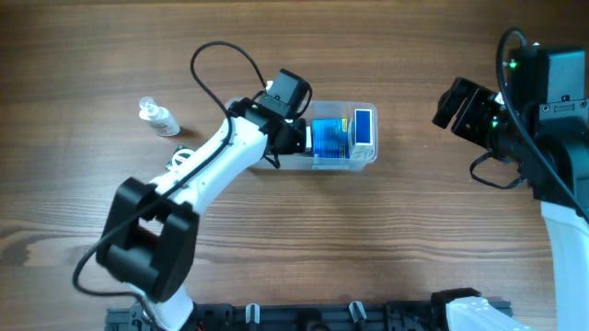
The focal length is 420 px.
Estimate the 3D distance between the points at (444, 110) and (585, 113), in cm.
16.7
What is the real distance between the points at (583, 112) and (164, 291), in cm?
46.0
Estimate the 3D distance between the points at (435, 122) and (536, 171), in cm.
19.0
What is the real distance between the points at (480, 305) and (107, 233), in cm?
54.3
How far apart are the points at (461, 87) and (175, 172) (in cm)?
36.8
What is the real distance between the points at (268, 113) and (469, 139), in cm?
27.2
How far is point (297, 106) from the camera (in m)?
0.69
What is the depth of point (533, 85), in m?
0.41
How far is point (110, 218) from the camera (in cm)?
45.3
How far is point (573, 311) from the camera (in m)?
0.38
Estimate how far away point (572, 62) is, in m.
0.38
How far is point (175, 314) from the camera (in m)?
0.64
